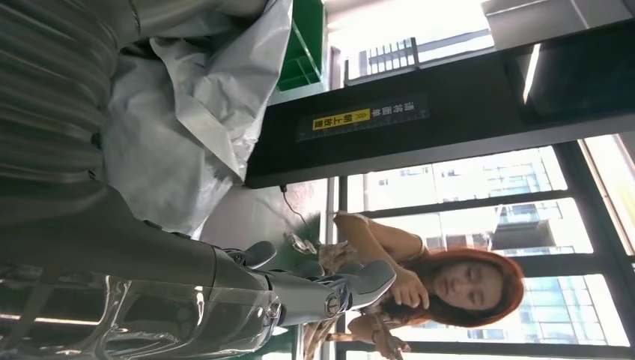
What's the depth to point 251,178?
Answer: 55.8 cm.
